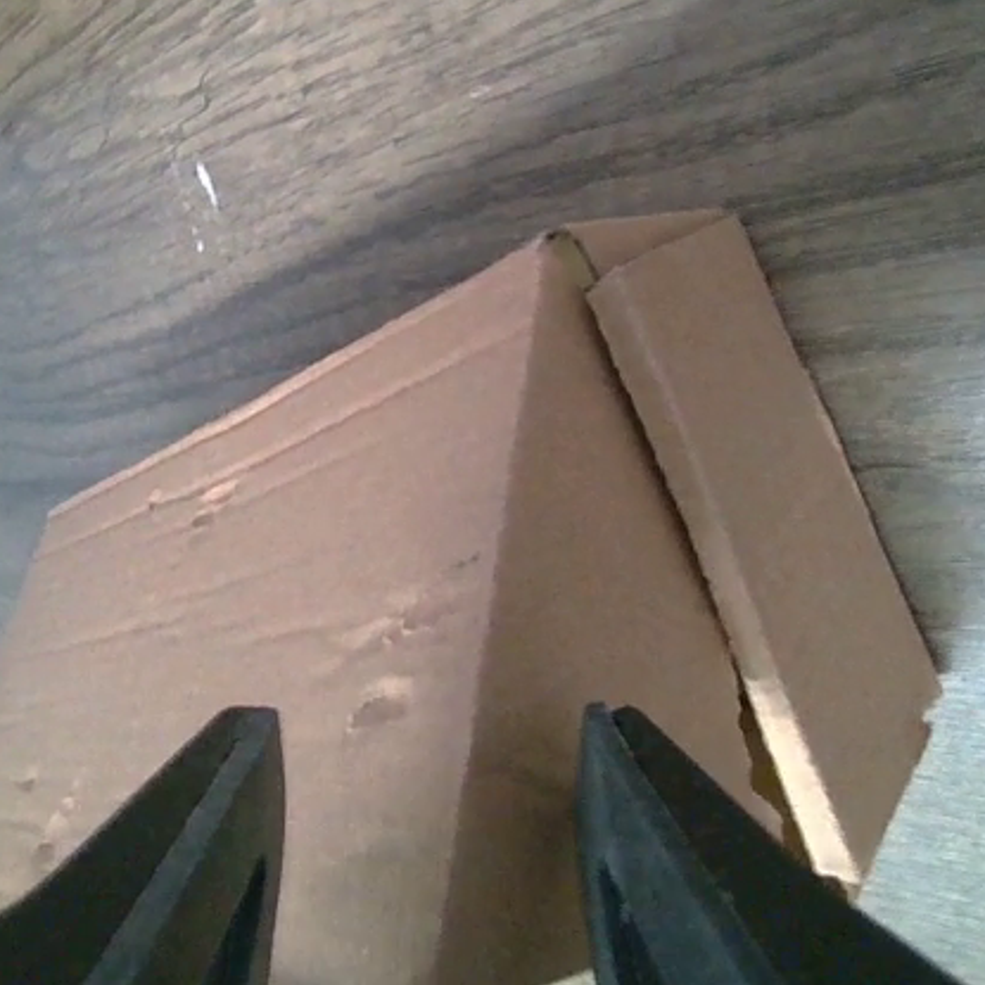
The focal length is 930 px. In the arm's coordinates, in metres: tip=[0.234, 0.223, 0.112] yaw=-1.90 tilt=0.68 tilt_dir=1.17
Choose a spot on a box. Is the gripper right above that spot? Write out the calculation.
Box: pixel (566, 490)
Where the gripper would land: (430, 759)
Offset right in the image ≈ -0.002 m
Offset up in the image ≈ 0.019 m
Image right, in the arm's axes = (cos(yaw), sin(yaw)) = (cos(-1.90), sin(-1.90)) = (-0.323, -0.946)
Image up, in the arm's axes = (-sin(yaw), cos(yaw)) = (0.946, -0.323)
Move = offset right × image right + offset up × image up = -0.002 × (-0.323, -0.946) + 0.019 × (0.946, -0.323) = (0.019, -0.004) m
Goal = tip + move = (0.234, 0.223) + (0.019, -0.004) = (0.253, 0.219) m
Distance to move = √(0.019² + (-0.004)²) = 0.019 m
Lined up (within 0.02 m)? 0.019 < 0.02, so yes
